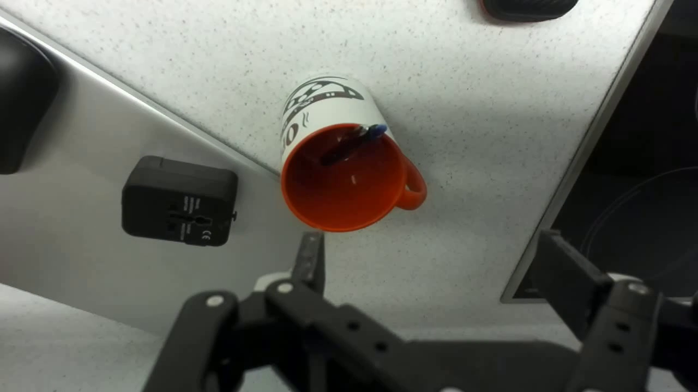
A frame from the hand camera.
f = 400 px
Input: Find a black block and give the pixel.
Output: (179, 202)
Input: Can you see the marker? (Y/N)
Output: Y.
